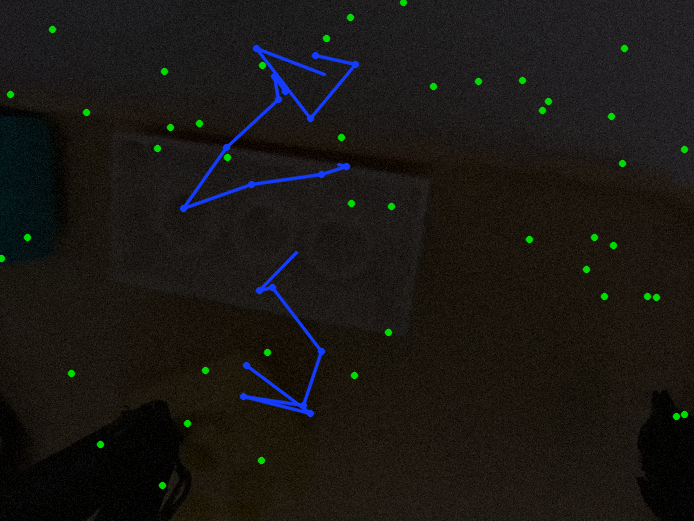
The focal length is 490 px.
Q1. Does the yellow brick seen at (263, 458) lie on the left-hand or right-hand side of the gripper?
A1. Left.

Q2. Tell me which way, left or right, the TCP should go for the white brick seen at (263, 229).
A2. Left.

